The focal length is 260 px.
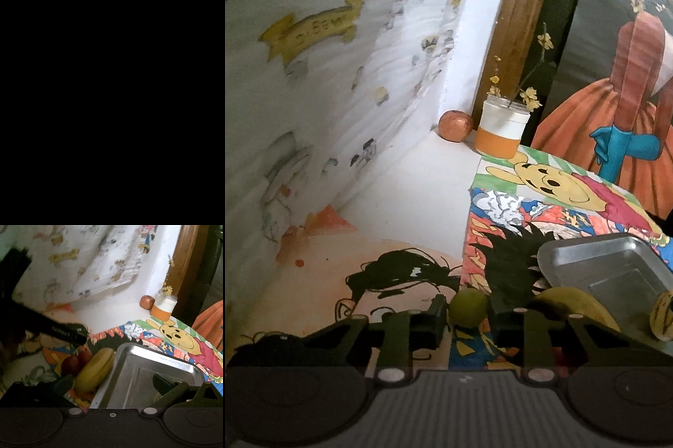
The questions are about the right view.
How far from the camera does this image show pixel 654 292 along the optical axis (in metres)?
0.218

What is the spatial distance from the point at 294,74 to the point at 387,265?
149 millimetres

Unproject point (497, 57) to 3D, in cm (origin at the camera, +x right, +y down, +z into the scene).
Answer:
(8.7, -32.6, 41.3)

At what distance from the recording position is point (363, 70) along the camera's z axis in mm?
158

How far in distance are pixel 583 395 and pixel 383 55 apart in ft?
0.808

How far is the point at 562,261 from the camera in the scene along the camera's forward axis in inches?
9.19

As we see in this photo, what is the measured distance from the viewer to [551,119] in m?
0.656

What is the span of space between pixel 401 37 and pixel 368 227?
18.1 centimetres

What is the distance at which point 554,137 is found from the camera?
2.245ft

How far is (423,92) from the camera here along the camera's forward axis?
0.296 metres

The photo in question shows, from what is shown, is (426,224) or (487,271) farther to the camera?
(426,224)

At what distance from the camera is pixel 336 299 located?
0.508 feet

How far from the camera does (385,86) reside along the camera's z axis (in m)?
0.200

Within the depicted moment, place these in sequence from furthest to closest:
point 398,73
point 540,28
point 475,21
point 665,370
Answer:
point 540,28, point 475,21, point 398,73, point 665,370

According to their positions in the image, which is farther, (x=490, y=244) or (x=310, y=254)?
(x=490, y=244)

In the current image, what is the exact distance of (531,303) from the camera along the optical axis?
0.179 meters

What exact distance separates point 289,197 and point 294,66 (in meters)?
0.071

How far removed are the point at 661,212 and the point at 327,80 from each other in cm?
102.5

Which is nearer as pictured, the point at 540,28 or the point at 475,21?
the point at 475,21

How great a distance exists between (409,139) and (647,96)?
706 millimetres

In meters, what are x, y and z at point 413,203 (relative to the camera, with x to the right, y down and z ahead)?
(-0.038, -0.021, 0.267)

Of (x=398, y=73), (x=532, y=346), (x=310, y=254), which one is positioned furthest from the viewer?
(x=398, y=73)

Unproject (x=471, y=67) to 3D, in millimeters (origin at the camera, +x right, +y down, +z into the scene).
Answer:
(40, -319, 449)
